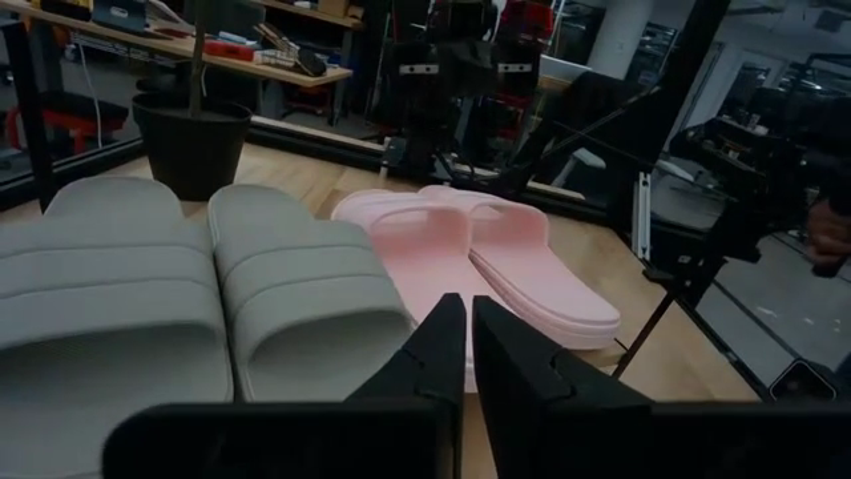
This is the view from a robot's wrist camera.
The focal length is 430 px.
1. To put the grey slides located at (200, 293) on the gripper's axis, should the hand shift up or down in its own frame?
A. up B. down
B
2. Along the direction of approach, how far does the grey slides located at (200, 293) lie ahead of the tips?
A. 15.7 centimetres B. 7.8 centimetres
B
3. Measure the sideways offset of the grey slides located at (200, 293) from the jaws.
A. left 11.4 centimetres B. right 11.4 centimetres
A
